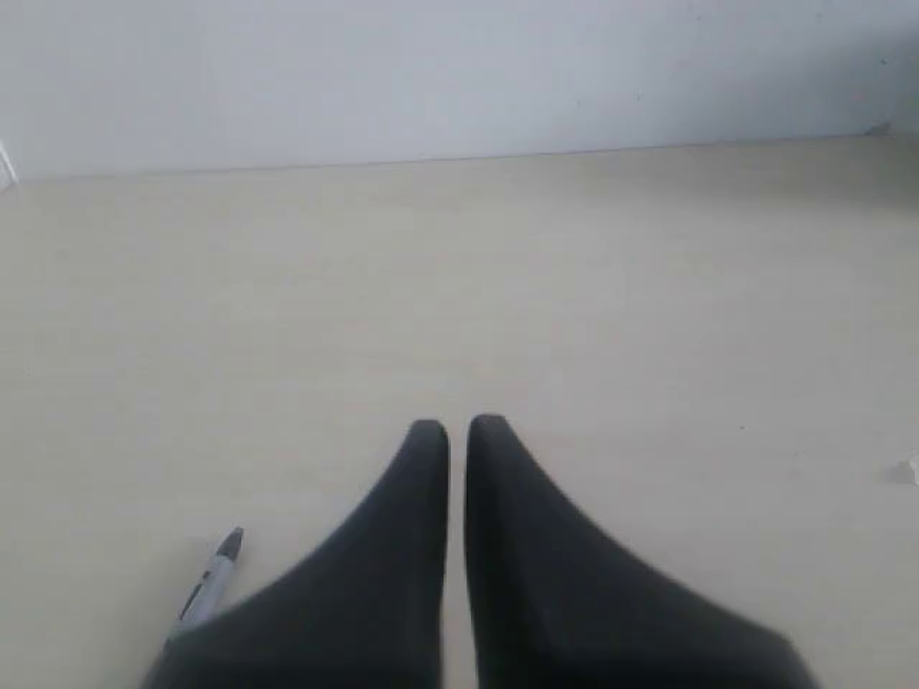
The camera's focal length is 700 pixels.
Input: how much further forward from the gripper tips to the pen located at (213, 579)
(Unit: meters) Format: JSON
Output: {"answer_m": 0.152}
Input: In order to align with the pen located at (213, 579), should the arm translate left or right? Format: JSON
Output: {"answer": "left"}
